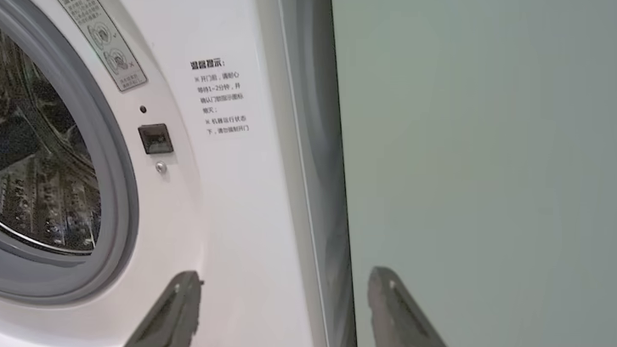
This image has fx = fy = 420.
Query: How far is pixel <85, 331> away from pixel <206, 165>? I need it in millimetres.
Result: About 296 mm.
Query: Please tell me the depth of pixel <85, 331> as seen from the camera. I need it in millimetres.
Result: About 437 mm.
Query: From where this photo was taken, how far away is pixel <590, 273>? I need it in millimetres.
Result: About 295 mm.
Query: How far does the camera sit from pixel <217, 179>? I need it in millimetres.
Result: About 293 mm.
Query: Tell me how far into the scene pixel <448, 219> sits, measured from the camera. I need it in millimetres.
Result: About 290 mm.
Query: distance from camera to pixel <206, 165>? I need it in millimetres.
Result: About 289 mm.
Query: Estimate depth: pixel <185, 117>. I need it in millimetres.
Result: About 275 mm.
